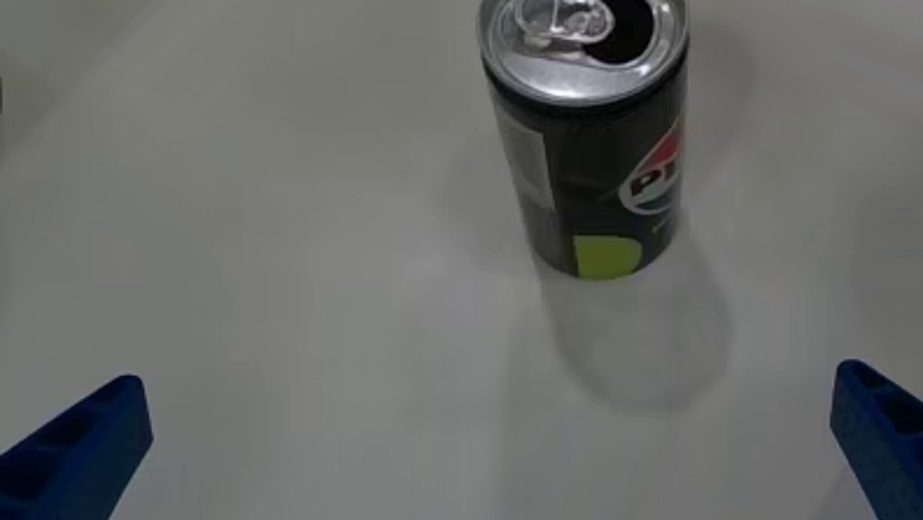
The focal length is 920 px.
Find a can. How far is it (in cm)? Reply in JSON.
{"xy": [586, 73], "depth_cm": 21.9}
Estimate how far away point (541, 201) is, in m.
0.257
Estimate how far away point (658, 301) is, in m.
0.289
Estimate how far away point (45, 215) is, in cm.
34.3
